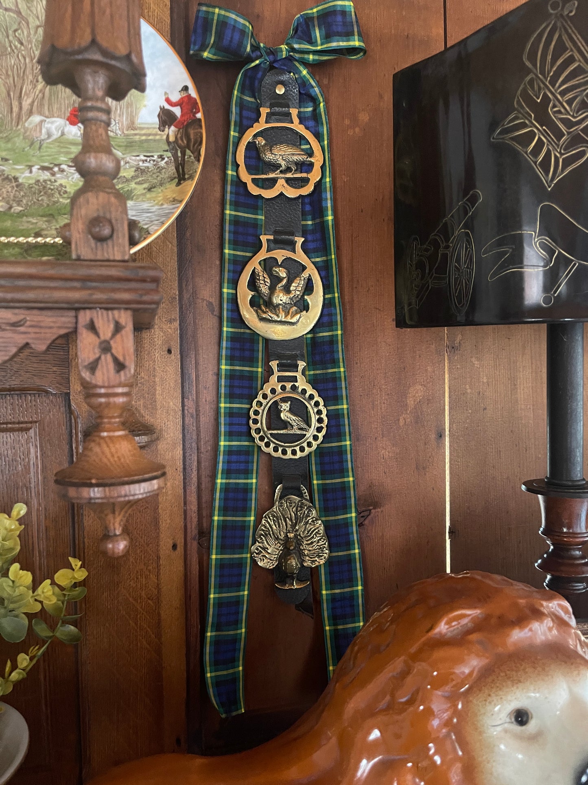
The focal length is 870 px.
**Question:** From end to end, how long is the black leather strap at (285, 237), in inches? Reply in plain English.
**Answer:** Around 17.2 inches, longest side.

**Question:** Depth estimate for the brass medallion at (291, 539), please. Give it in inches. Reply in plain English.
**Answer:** Roughly 27.6 inches from the viewpoint.

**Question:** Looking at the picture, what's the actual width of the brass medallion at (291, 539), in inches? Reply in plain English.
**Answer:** Something like 2.3 inches.

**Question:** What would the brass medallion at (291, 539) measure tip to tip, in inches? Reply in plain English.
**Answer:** That's around 3.3 inches.

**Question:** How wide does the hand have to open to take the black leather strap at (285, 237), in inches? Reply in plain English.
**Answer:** 1.5 inches

